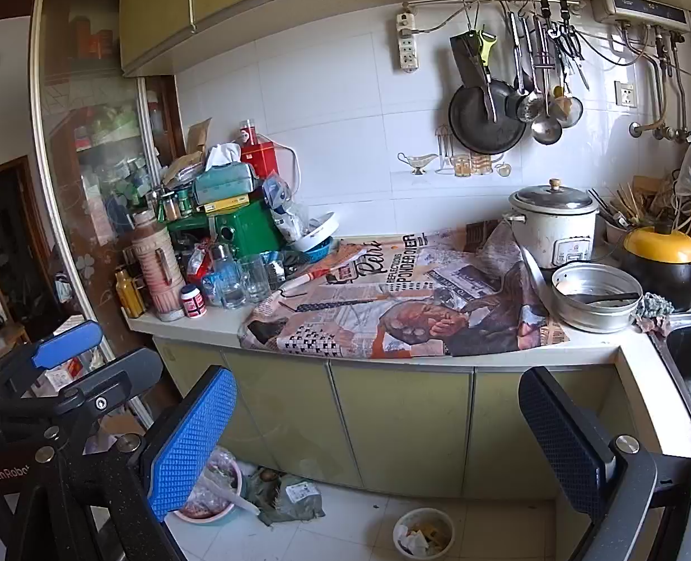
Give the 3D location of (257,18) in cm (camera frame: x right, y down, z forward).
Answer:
(-27.9, -76.2, 77.5)

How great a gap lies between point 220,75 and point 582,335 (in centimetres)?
140.2

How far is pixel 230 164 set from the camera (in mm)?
1025

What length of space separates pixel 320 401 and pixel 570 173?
100.1 centimetres

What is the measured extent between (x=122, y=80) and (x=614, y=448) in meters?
1.491

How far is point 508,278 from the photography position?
0.759 metres

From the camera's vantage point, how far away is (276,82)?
103.7cm

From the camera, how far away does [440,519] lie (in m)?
0.810

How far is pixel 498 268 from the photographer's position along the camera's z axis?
81.0 cm

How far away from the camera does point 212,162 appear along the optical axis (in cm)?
102.1

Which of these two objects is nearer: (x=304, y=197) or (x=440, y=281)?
(x=440, y=281)

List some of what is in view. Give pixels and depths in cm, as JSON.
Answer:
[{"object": "pale countertop", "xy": [581, 350], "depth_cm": 54.3}, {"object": "crumpled grey-green wrapper", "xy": [290, 499], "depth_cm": 104.7}]

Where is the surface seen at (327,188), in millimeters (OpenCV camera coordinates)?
(-64, -315, 1162)

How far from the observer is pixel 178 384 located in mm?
1095

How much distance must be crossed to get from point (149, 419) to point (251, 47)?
144.4 cm

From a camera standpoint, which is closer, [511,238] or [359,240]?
[511,238]

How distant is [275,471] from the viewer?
1188mm

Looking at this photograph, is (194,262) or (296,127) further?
(296,127)
